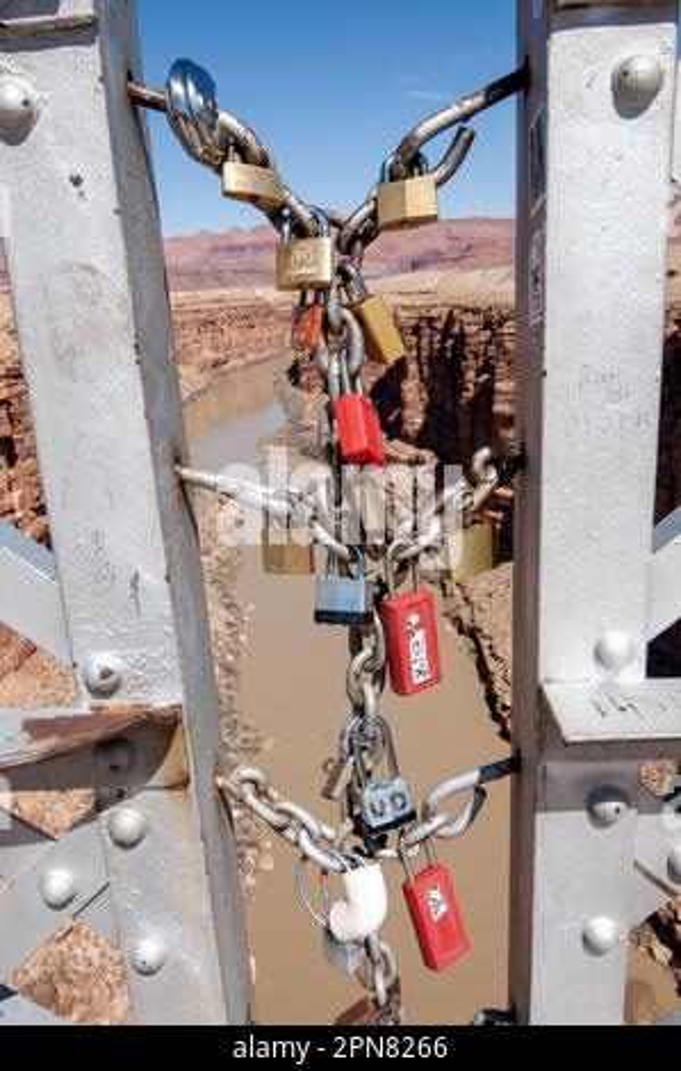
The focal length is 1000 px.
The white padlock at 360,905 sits 0.747 m from the camera.
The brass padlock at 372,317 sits 0.694 m from the camera.
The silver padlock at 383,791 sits 0.744 m from the camera.
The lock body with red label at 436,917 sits 0.770 m from the camera.
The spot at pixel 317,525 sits 0.703 m from the camera.
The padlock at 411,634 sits 0.724 m from the camera.
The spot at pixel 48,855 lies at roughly 0.772 m from the camera.
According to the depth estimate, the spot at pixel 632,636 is 0.695 m from the camera.
